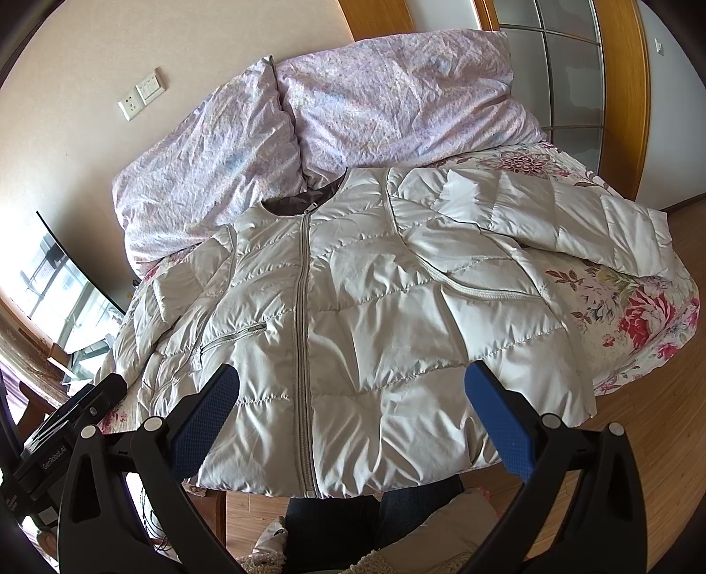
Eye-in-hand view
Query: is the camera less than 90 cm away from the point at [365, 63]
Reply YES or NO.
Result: YES
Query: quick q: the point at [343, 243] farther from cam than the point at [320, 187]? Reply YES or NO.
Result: NO
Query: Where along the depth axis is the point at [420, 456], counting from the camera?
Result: 17.4 cm
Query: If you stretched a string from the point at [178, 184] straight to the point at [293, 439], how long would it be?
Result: 67.8 cm
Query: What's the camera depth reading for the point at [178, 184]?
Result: 57.2 cm
